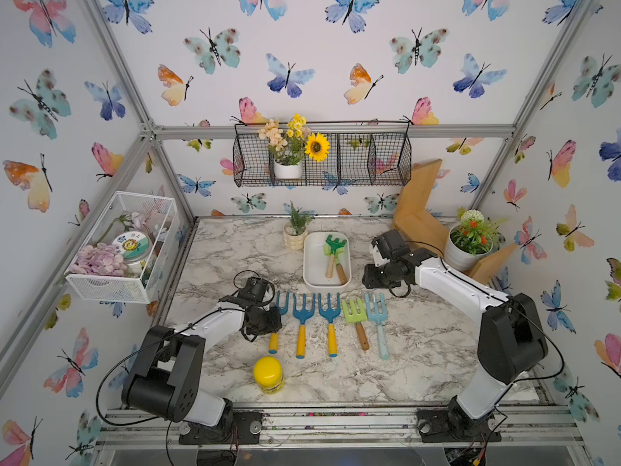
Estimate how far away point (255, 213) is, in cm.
125.1
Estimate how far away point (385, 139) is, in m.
0.954
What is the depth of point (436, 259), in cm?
63.4
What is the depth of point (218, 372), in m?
0.847
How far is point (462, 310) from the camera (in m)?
0.554
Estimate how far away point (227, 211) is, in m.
1.257
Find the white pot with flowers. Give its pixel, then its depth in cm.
(288, 147), 88.0 cm
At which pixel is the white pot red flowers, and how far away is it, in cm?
(474, 235), 83.7 cm
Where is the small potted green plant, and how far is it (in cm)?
(295, 231), 112.2 cm
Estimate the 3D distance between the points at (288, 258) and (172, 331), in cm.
63.6
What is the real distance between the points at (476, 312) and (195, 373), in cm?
48.0
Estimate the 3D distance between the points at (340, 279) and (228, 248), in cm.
45.1
